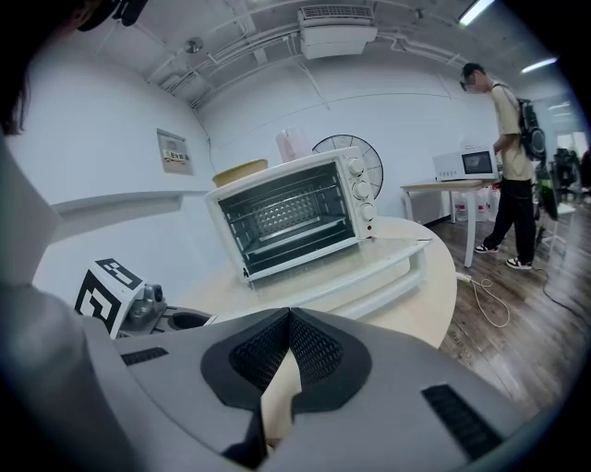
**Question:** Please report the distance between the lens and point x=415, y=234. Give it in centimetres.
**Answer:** 31.0 centimetres.

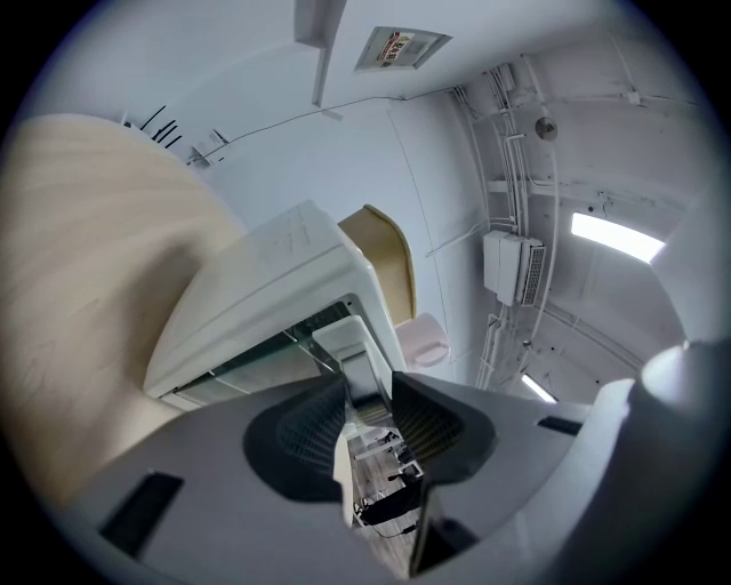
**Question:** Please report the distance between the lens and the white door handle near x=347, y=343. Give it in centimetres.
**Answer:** 10.5 centimetres.

